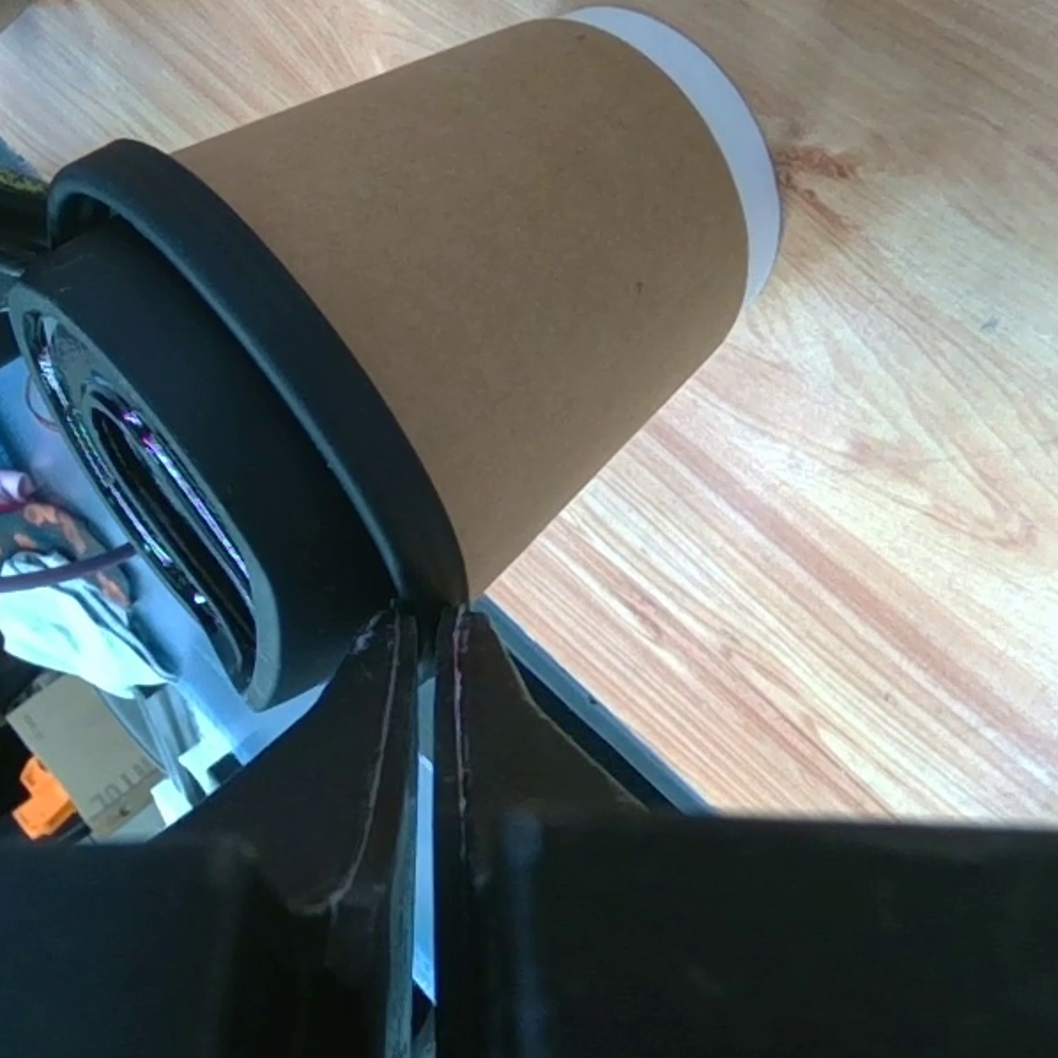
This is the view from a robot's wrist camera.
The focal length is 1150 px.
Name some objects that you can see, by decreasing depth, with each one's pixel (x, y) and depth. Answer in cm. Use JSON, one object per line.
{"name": "cardboard box", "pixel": [68, 724], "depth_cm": 399.3}
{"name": "brown paper cup", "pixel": [526, 237], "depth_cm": 16.2}

